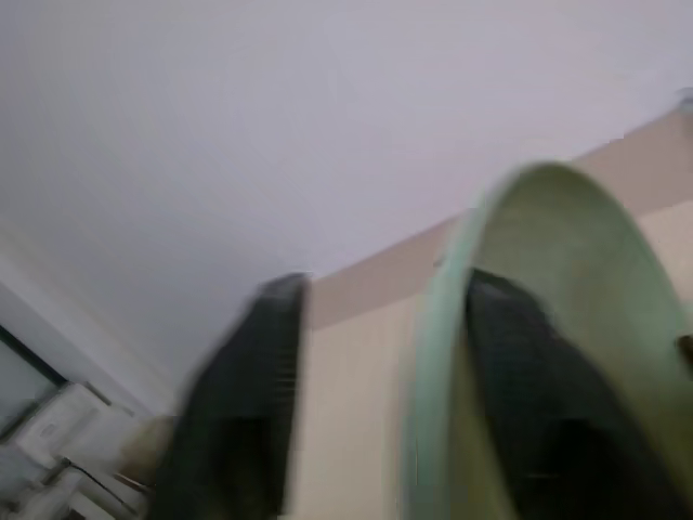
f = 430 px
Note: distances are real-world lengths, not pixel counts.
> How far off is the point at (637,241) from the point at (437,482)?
The distance is about 0.138 m.
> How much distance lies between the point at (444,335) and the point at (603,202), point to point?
About 0.109 m, straight-line.
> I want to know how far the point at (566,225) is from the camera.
0.144 m.
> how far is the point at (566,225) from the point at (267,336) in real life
The distance is about 0.117 m.
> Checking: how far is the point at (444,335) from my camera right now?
0.081 m or so.
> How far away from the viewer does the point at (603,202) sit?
0.152 m from the camera.
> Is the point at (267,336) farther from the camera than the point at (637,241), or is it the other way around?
I think the point at (637,241).
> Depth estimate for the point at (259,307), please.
Approximately 0.079 m.
